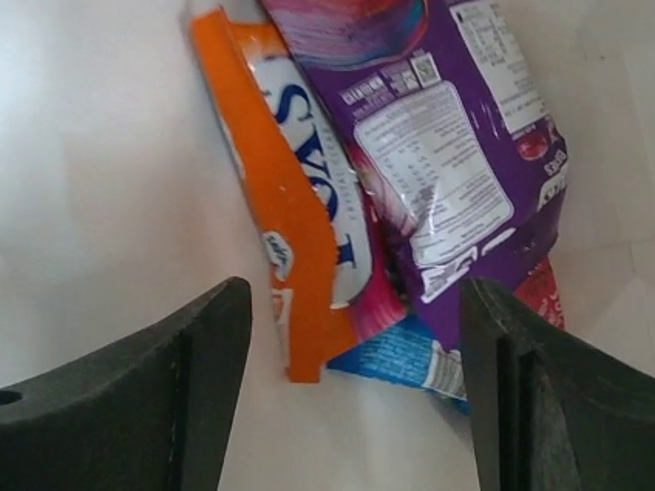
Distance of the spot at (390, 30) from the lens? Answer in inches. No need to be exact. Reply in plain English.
Estimated at 10 in.
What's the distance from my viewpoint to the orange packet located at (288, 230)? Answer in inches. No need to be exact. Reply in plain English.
Maybe 9 in.
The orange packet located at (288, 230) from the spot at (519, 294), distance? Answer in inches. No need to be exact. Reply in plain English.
5 in
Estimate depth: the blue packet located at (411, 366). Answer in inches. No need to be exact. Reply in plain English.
That's 10 in.
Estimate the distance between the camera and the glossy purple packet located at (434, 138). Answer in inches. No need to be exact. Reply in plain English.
Looks like 10 in.
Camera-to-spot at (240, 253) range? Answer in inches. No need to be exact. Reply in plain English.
9 in or so.
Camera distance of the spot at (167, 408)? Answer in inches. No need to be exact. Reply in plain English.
The camera is 4 in from the spot at (167, 408).
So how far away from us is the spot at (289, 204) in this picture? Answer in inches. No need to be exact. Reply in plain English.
Close to 9 in.
